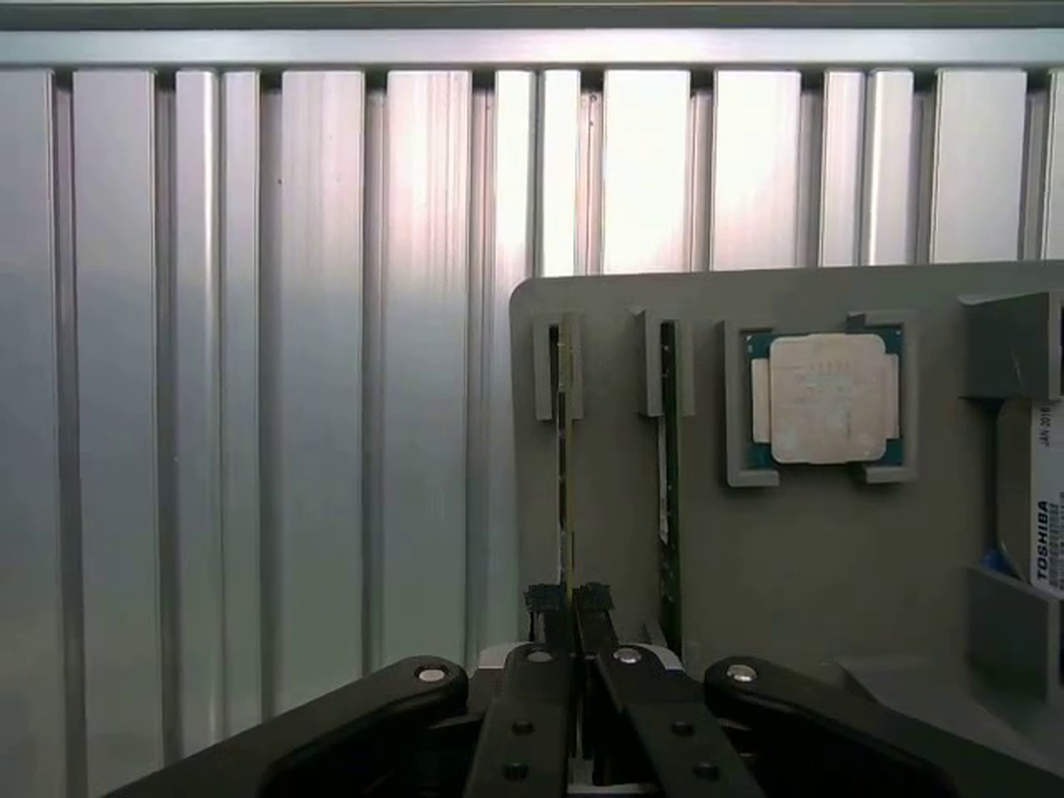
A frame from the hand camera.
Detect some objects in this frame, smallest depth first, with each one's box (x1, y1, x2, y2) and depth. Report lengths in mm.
- CPU processor chip: [766, 332, 898, 464], 216 mm
- gray plastic holder tray: [510, 263, 1064, 672], 231 mm

